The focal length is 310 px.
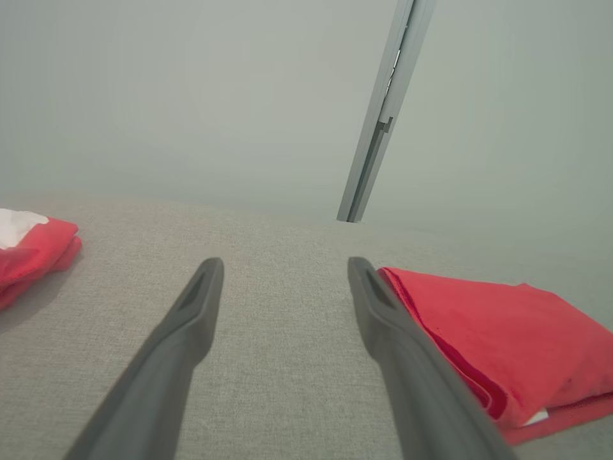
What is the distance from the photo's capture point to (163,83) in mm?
609

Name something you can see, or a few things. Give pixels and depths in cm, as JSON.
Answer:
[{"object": "garment", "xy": [521, 339], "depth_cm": 23.1}]

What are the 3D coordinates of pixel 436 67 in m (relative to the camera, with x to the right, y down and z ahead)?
(0.269, -0.338, 0.673)

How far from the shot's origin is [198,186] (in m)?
0.716

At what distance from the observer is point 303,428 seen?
0.185 m

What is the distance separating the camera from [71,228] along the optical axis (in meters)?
0.268

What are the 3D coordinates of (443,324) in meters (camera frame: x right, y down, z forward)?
(0.100, 0.069, 0.230)

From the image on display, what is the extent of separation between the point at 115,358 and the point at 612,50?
40.97 inches

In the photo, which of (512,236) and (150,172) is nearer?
(150,172)

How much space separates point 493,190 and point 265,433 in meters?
0.841

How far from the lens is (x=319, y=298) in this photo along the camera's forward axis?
290 mm

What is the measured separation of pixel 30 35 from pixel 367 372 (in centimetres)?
77.7

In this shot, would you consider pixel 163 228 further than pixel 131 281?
Yes

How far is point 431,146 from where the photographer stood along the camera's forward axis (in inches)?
29.61

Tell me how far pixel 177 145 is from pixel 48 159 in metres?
0.279

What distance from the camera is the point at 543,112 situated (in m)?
0.737

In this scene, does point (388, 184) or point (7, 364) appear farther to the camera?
point (388, 184)

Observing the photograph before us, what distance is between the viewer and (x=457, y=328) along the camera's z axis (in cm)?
23.0
